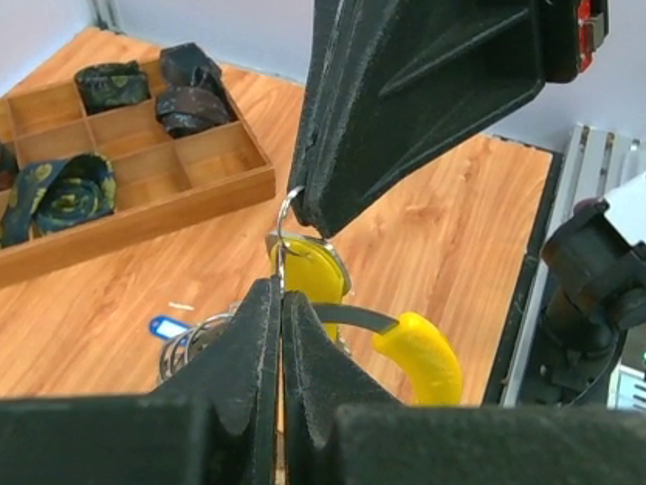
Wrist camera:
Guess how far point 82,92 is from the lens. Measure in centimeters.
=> I'd estimate 70.9 cm.
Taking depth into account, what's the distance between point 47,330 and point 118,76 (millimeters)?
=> Close to 315 mm.
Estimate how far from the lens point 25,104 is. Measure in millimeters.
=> About 731 mm from the camera.
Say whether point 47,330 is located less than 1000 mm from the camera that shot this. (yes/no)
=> yes
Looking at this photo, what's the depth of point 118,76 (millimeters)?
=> 706 mm.
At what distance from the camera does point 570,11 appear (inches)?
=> Around 6.2 in.
